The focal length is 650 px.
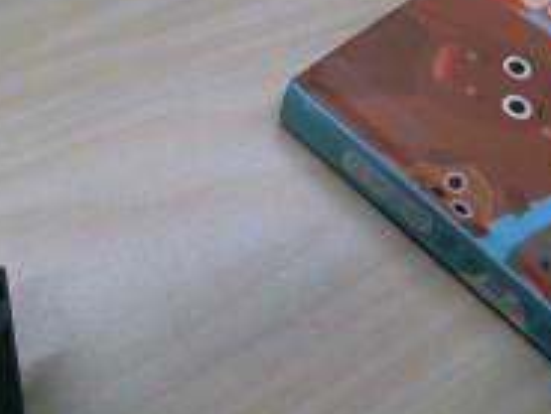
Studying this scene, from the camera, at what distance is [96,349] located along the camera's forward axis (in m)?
0.101

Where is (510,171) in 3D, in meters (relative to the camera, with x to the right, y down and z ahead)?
(0.042, -0.006, 0.116)

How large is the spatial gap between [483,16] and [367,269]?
0.060m

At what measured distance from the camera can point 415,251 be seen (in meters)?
0.115

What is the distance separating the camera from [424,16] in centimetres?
13.2

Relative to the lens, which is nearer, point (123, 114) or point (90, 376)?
point (90, 376)

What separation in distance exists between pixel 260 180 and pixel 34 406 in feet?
0.178

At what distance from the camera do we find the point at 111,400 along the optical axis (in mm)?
97

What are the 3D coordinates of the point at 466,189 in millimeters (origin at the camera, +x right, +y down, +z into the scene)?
(33, -3, 113)

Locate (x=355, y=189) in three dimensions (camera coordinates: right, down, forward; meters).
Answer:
(0.015, -0.003, 0.120)

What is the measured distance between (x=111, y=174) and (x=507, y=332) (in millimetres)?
75

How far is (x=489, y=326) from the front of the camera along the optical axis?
108mm

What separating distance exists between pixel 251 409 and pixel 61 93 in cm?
7.1

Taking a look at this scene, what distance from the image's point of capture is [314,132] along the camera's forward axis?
0.397ft

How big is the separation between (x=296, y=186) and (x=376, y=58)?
0.097 feet

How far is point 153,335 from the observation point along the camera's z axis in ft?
0.338

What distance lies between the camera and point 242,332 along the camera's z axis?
10.5 centimetres

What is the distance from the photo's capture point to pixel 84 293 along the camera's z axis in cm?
10.6

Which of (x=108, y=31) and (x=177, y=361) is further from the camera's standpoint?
(x=108, y=31)

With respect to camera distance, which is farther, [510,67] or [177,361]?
[510,67]

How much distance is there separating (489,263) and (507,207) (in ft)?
0.037
